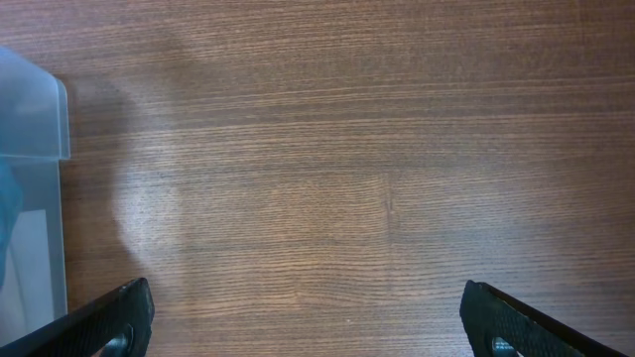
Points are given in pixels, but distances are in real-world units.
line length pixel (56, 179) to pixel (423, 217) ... 295 millimetres.
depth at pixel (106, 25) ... 266 millimetres.
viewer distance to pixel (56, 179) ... 256 millimetres.
